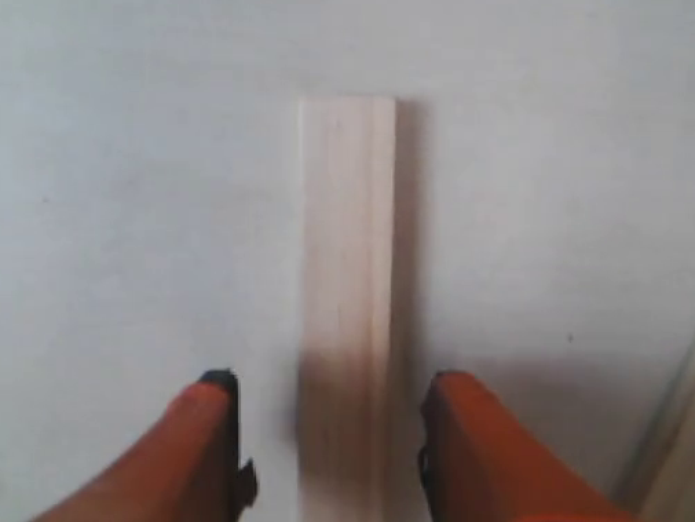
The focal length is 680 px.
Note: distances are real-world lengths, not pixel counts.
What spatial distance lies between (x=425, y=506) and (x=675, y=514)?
0.05 meters

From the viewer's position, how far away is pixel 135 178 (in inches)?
5.03

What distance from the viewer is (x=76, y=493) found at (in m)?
0.08

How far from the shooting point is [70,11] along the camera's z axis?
0.12 m

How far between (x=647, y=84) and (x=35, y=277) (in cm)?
11.9

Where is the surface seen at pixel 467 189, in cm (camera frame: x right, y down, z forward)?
(2.2, -1.3, 12.5)

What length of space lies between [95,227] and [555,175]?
8.7 centimetres

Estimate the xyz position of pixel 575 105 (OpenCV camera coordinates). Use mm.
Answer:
(41, -28, 121)

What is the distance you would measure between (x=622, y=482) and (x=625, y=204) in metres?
0.05

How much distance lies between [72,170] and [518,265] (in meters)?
0.09

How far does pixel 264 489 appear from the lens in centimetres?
13.7

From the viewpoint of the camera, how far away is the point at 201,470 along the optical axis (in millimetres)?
89

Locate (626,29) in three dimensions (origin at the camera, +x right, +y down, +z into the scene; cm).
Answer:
(4.9, -4.0, 11.9)

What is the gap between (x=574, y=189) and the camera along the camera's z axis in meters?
0.12

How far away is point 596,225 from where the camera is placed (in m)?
0.12

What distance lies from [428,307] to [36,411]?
0.08 meters

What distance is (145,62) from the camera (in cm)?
12.4

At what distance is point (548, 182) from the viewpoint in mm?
124
